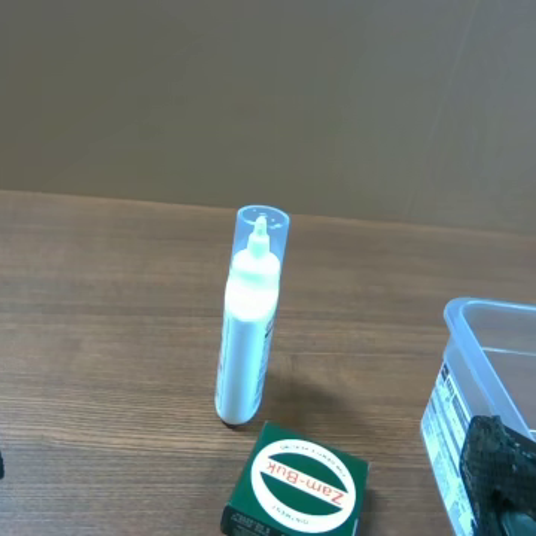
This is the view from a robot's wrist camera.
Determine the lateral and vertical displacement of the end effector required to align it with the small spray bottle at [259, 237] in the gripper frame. Aligning the claw with the small spray bottle at [259, 237] in the gripper's frame takes 0.6 inches right and 1.2 inches down.
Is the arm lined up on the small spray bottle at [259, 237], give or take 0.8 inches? No
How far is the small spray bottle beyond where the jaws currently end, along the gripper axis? Close to 7.1 inches.
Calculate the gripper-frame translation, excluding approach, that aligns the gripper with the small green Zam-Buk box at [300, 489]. 1.4 inches right and 5.7 inches down in the gripper frame.
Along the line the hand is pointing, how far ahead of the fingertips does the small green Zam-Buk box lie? Estimated 4.2 inches.
